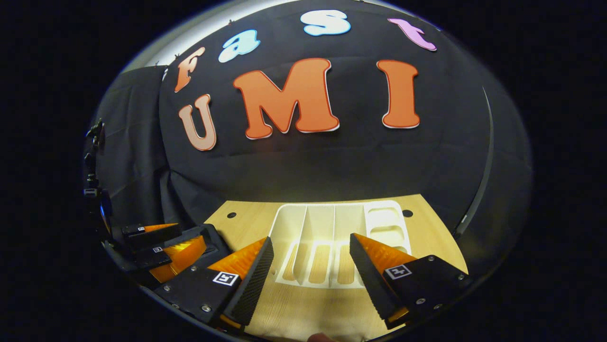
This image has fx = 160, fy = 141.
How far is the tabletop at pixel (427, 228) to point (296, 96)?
around 0.707 m

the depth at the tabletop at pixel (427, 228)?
around 0.393 m

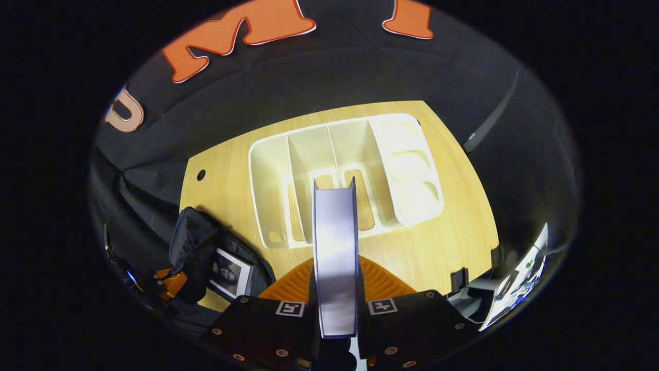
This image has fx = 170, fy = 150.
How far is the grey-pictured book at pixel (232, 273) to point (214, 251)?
around 0.093 m

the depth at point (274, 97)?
around 0.402 m

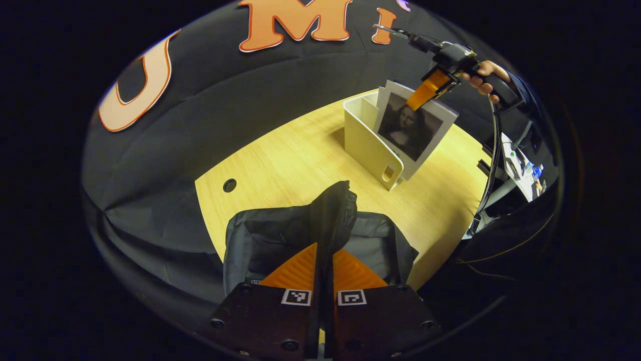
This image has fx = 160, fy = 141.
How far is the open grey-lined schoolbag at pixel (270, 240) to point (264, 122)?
around 0.467 m

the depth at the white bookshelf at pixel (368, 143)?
around 0.391 m

